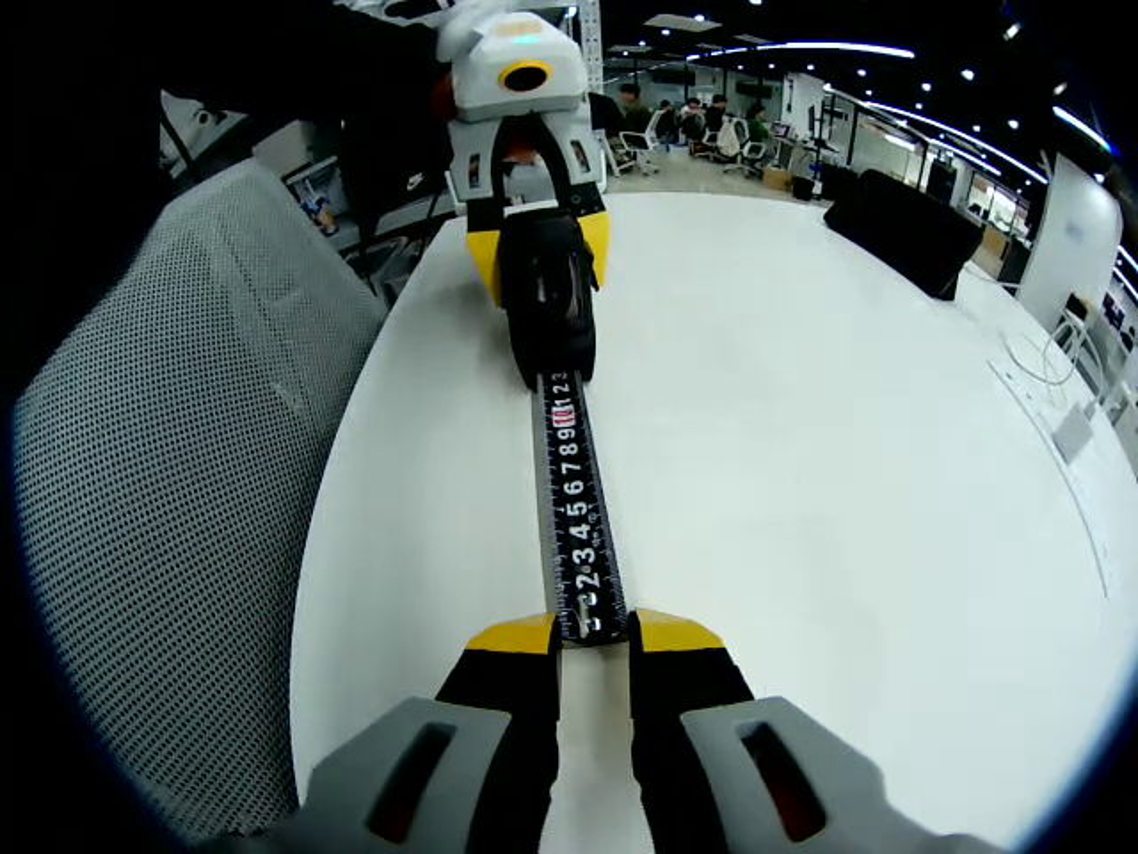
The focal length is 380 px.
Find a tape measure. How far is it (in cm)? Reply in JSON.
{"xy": [578, 552], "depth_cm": 13.3}
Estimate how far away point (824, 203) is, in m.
3.078
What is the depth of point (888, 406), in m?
0.181
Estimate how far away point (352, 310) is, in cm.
25.8
